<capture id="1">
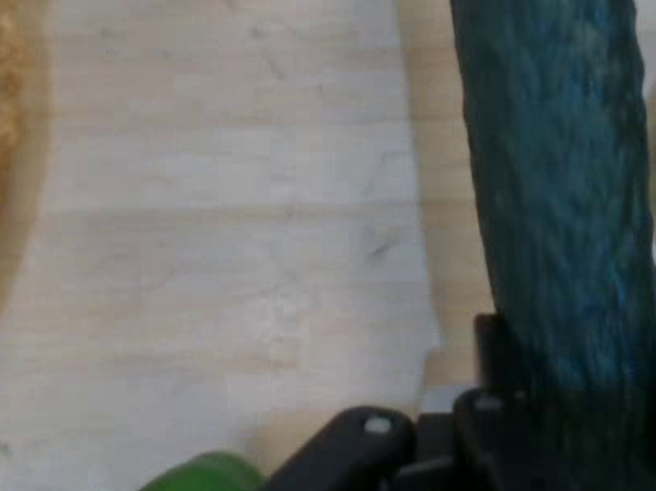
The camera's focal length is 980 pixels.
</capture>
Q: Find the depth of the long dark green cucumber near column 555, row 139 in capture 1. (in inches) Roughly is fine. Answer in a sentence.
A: The photo places the long dark green cucumber near column 555, row 139 in capture 1 at a depth of 6 inches.
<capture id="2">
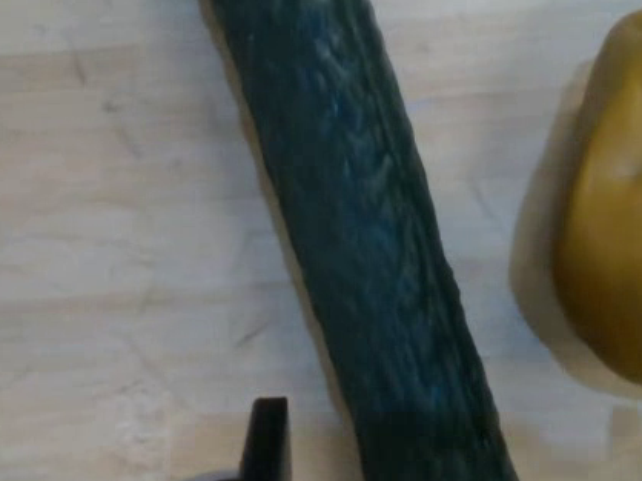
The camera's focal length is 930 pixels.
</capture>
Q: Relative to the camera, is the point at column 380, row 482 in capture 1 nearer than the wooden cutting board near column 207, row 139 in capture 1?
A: yes
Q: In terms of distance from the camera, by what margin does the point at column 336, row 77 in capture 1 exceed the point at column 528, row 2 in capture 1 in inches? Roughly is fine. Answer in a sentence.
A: The depth of the point at column 336, row 77 in capture 1 exceeds that of the point at column 528, row 2 in capture 1 by 6 inches.
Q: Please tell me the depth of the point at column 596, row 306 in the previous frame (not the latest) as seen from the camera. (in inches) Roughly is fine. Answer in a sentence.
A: From where the picture was taken, the point at column 596, row 306 in the previous frame (not the latest) is about 6 inches away.
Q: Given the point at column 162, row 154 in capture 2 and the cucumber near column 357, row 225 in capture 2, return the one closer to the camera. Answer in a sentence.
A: From the camera's viewpoint, the closer of the point at column 162, row 154 in capture 2 and the cucumber near column 357, row 225 in capture 2 is the cucumber near column 357, row 225 in capture 2.
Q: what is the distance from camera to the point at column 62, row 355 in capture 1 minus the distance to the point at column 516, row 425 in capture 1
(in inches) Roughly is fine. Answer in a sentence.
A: The camera's distance to the point at column 62, row 355 in capture 1 is greater than its distance to the point at column 516, row 425 in capture 1 by 7 inches.
